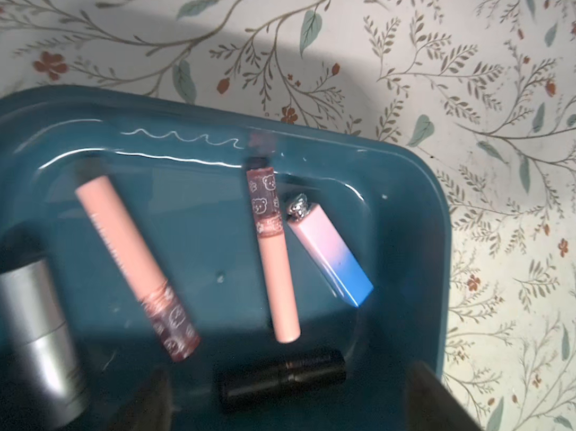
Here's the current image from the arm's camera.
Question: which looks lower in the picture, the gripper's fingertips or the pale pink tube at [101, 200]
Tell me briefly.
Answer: The gripper's fingertips are lower in the picture.

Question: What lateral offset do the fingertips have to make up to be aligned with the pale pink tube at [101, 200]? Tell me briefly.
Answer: Maybe 9.2 cm to the left.

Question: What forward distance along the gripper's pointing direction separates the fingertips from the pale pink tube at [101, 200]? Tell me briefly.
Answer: About 9.2 cm, forward only.

